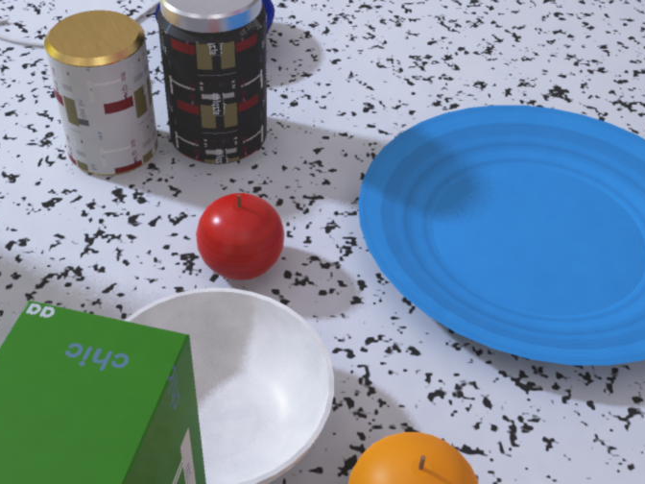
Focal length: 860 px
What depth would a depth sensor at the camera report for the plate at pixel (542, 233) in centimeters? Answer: 64.8 centimetres
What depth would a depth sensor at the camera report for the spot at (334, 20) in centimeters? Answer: 85.9 centimetres
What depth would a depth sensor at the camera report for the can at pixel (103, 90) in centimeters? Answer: 62.1 centimetres
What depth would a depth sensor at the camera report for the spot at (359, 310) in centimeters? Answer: 59.3 centimetres
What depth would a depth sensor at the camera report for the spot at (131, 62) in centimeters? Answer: 62.1 centimetres
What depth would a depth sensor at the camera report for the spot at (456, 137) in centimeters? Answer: 70.8 centimetres
